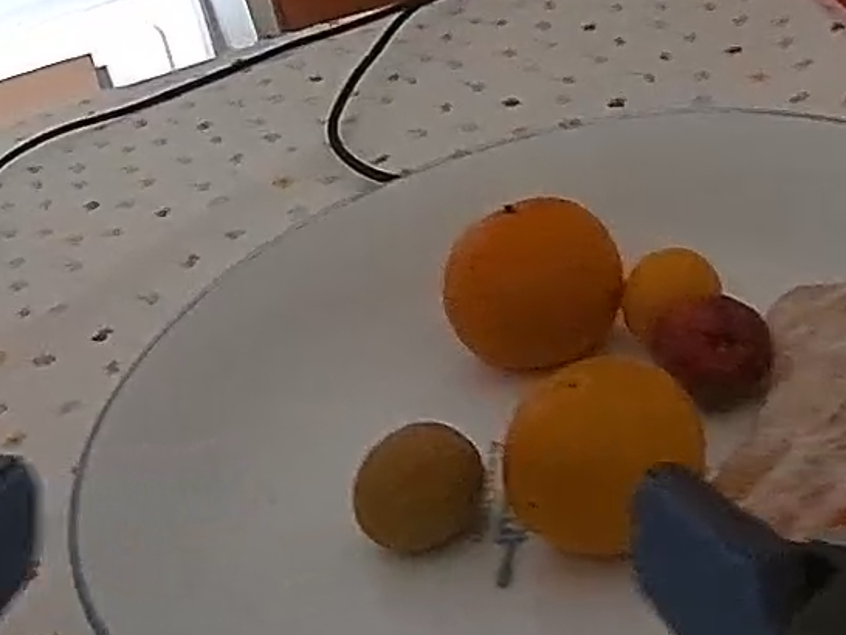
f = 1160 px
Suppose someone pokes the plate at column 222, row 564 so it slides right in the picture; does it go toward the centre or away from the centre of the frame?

toward the centre

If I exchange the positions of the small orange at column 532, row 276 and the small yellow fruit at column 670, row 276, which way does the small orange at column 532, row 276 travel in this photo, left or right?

right

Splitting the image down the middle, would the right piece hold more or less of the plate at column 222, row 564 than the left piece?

less

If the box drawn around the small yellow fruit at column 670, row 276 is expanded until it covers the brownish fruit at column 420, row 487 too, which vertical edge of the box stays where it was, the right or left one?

right

